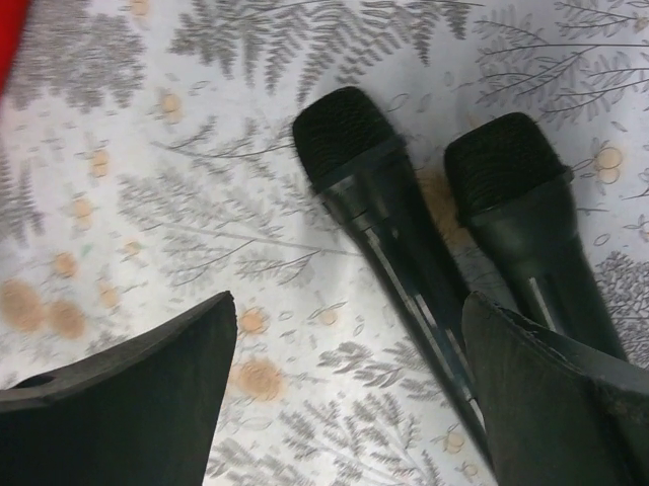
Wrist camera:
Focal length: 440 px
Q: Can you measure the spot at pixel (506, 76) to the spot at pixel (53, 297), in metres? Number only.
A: 0.313
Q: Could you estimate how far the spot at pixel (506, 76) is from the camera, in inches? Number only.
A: 7.7
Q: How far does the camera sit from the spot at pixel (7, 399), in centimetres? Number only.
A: 6.3
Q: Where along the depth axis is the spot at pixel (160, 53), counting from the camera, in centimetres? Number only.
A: 24.8
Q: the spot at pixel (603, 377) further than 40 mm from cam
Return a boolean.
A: True
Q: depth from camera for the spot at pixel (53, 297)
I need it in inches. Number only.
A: 12.2
